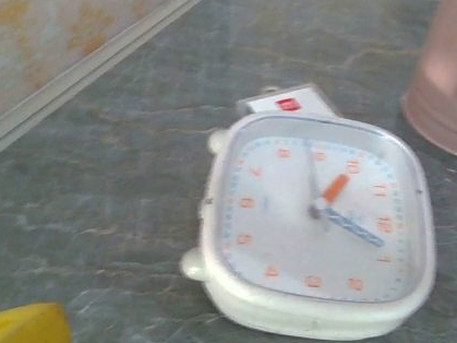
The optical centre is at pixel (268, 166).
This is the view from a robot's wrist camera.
Prompt: Please provide the camera-relative position of the white clock as an (x, y, z) triple in meters, using the convention x right, y down, z forward.
Response: (0.020, 0.026, 0.171)

